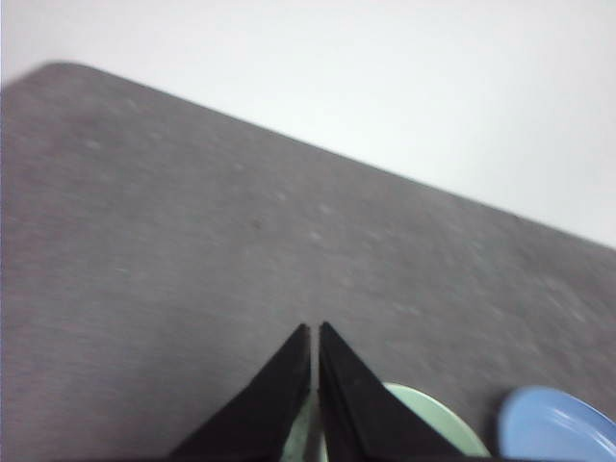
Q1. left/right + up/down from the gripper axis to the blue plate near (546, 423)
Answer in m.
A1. right by 0.232 m, down by 0.266 m

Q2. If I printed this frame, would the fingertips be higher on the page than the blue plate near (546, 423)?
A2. yes

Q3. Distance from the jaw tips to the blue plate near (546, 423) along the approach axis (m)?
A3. 0.242 m

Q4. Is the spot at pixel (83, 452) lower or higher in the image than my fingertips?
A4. lower

